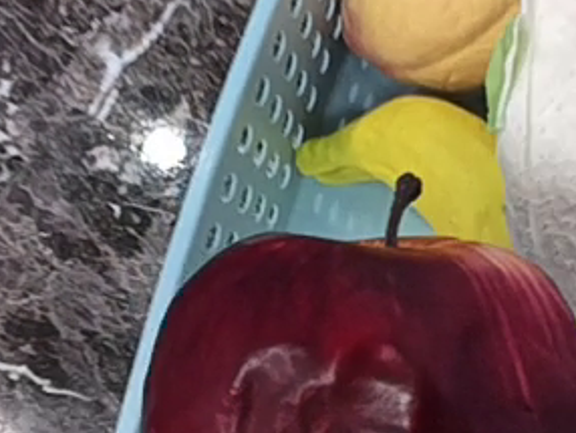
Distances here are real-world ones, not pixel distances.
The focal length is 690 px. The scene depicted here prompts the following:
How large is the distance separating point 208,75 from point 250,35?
0.096 meters

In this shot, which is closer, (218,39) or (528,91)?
(528,91)

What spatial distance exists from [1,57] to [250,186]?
167 mm

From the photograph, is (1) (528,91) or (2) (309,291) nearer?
(2) (309,291)

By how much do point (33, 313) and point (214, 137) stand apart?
0.144m

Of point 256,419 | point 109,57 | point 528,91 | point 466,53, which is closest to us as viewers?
point 256,419

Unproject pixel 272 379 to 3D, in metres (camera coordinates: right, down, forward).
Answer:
(-0.002, 0.019, 0.080)

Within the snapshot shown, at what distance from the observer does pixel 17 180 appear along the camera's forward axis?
29.0cm

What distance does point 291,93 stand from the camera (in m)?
0.225

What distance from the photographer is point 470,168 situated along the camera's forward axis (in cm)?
18.8

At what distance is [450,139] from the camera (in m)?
0.193

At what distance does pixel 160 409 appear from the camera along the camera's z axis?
0.089m

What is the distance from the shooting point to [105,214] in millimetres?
279

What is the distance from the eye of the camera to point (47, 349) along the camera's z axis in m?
0.275

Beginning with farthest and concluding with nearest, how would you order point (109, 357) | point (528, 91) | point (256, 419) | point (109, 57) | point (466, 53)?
point (109, 57) > point (109, 357) > point (466, 53) > point (528, 91) > point (256, 419)

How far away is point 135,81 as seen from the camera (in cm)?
28.6

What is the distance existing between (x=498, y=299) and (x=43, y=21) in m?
0.278

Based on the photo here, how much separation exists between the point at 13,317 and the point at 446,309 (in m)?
0.244

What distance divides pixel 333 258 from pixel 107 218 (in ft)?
0.680

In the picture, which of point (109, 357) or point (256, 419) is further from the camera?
point (109, 357)

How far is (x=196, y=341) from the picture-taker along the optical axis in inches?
3.47

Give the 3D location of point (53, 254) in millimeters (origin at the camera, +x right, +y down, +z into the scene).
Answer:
(-99, 17, 281)

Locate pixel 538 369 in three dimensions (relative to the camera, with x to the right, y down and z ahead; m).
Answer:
(0.031, 0.020, 0.081)
